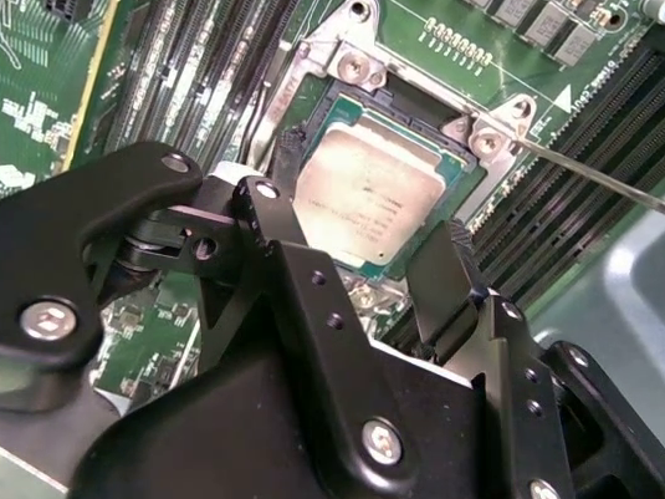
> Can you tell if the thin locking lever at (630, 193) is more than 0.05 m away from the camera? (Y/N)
Y
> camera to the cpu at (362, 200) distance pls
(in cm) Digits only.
15.4
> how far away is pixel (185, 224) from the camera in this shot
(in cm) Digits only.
10.1
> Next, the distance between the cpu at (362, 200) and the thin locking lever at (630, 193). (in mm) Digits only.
73
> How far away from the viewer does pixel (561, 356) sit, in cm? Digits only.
11.5
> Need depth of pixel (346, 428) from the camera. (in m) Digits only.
0.063
